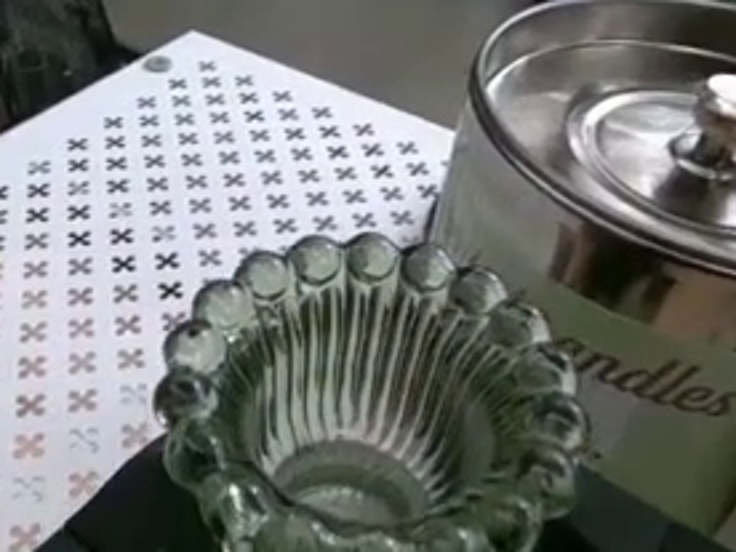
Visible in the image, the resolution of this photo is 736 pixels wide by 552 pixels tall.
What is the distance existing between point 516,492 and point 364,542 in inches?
0.66

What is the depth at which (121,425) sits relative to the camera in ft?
0.591

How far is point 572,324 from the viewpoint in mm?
111

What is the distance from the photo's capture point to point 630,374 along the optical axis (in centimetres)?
11.0

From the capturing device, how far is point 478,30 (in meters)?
2.560

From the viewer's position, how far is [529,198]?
0.109 metres

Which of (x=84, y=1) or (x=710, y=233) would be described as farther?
(x=84, y=1)

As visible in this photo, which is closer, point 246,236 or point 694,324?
point 694,324

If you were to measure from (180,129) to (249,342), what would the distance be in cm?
19.3

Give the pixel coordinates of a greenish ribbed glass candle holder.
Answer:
[366,433]

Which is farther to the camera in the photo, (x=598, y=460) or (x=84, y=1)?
(x=84, y=1)

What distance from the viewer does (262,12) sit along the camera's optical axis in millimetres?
2526

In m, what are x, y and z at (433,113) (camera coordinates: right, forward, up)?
(0.156, 2.205, 0.405)

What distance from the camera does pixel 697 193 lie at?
115 millimetres

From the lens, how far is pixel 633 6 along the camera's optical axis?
14.1 centimetres

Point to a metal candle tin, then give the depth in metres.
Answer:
[734,220], 0.110 metres

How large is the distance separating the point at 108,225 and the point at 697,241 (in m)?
0.164

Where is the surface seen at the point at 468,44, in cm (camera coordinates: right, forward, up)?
(27.3, 250.1, 65.3)
